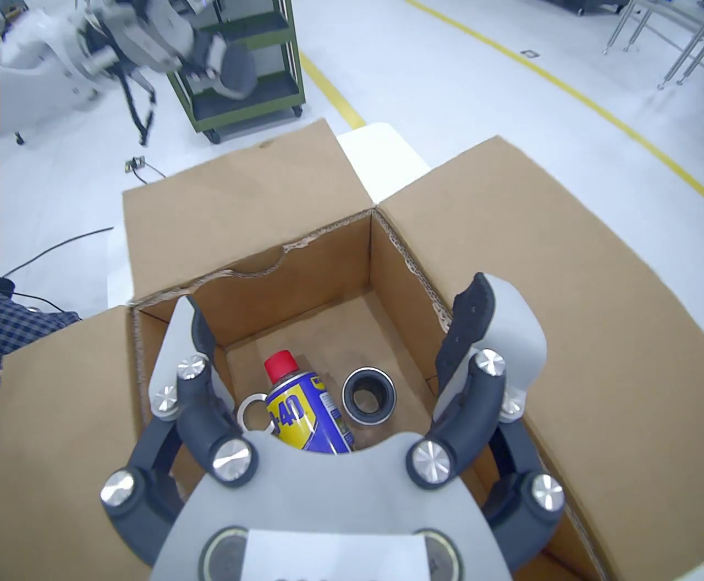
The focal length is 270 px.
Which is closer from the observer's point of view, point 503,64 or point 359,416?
point 359,416

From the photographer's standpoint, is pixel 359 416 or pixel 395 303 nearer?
pixel 359 416

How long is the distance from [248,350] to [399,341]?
19.7 cm

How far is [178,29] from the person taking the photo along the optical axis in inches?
9.38

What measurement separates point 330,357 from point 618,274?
0.284 meters

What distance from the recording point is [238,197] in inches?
9.73

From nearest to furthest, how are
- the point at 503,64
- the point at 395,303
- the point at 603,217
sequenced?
the point at 395,303 → the point at 603,217 → the point at 503,64

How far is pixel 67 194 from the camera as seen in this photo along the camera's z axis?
1283 millimetres

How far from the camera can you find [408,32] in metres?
1.988

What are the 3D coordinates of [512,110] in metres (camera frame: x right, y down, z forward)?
(1.009, -1.004, 1.506)

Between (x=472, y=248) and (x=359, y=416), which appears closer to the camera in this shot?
(x=472, y=248)

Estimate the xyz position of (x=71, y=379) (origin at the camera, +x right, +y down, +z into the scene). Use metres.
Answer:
(-0.210, 0.079, 0.185)

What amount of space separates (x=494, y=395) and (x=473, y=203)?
181mm

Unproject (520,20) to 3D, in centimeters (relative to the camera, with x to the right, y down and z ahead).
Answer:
(156.7, -229.4, 210.3)

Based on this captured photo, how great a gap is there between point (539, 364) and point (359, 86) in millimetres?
2021

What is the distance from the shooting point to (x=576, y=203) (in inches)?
7.22

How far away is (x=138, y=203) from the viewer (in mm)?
248

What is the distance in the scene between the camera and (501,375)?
0.073m

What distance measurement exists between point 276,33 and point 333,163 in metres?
1.344

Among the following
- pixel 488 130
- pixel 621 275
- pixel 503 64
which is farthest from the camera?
pixel 503 64

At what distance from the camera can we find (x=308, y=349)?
0.340m

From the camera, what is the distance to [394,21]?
2087mm

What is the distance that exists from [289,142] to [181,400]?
264 mm
